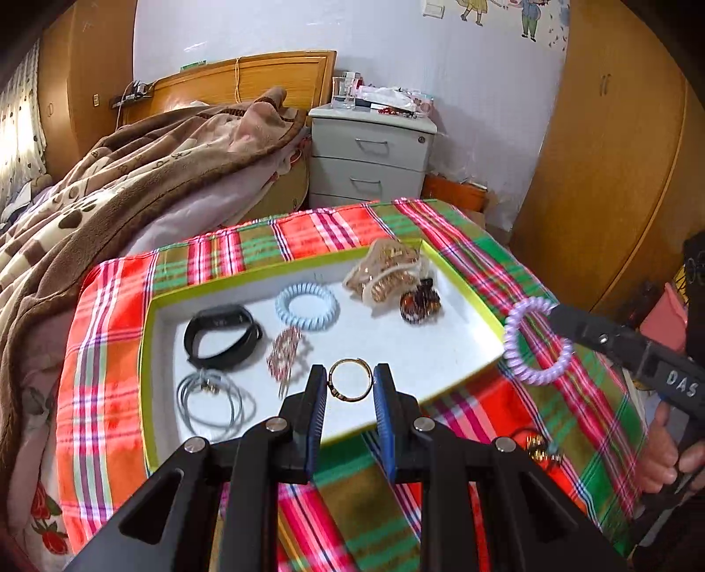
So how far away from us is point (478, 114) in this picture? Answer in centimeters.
91.6 centimeters
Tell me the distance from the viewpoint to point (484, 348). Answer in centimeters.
22.1 centimeters
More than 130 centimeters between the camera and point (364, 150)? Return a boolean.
false
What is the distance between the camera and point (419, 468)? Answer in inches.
2.5 inches
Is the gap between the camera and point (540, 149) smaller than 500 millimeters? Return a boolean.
false
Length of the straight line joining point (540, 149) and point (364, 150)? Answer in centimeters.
94.6 centimeters
